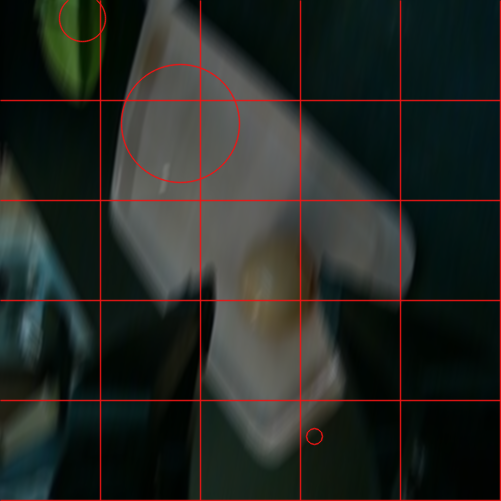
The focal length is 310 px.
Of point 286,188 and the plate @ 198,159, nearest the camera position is point 286,188.
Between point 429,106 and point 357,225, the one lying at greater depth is point 357,225.
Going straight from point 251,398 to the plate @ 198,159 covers 13.0 centimeters.
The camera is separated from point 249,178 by 18.6 centimeters.
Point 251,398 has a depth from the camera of 21.7 centimeters.
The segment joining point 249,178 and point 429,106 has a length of 9.7 centimeters.
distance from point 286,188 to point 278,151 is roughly 1.6 centimeters
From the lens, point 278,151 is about 17.1 centimeters away.
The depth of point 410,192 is 13.6 centimeters.
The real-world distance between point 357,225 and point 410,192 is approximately 2.7 centimeters.
